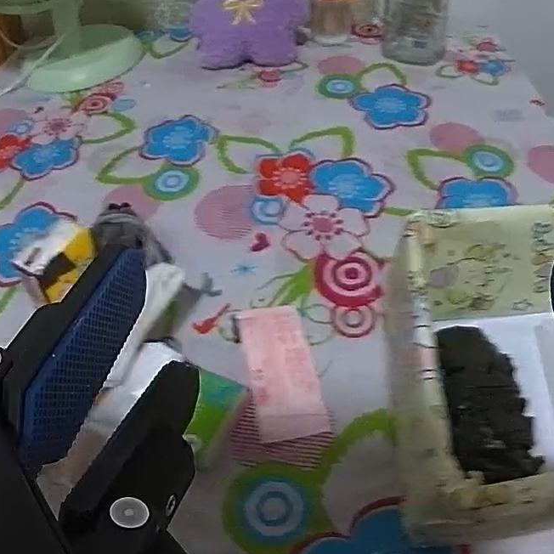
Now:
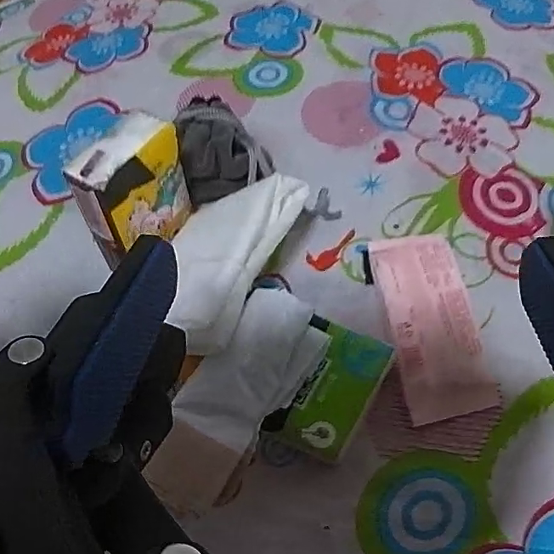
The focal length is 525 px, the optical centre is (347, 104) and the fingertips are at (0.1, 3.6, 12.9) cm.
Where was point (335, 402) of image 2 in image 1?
[201, 423]
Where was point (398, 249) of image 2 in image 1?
[259, 317]
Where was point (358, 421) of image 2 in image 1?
[217, 438]
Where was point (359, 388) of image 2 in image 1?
[219, 414]
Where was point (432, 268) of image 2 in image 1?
[282, 330]
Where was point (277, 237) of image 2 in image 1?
[158, 309]
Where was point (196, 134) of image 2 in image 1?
[110, 233]
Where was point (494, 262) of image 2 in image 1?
[336, 326]
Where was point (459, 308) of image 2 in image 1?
[301, 359]
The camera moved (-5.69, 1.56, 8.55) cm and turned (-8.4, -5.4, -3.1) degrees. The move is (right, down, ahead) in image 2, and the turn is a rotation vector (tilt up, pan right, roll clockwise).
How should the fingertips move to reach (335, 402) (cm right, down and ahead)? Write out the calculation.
In image 1: (201, 423)
Lens distortion: too large to triangulate
Depth ≈ 17.1 cm
Right of the camera ≈ -0.4 cm
Down from the camera ≈ 11.0 cm
Offset = (right, down, depth) − fingertips = (-0.4, 11.0, 17.1) − (0.1, 3.6, 12.9) = (-0.5, 7.4, 4.2) cm
Between the fingers? no
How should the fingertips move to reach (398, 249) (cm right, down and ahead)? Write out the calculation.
In image 1: (259, 317)
Lens distortion: too large to triangulate
Depth ≈ 24.7 cm
Right of the camera ≈ 2.5 cm
Down from the camera ≈ 7.0 cm
Offset = (right, down, depth) − fingertips = (2.5, 7.0, 24.7) − (0.1, 3.6, 12.9) = (2.4, 3.4, 11.8) cm
Between the fingers? no
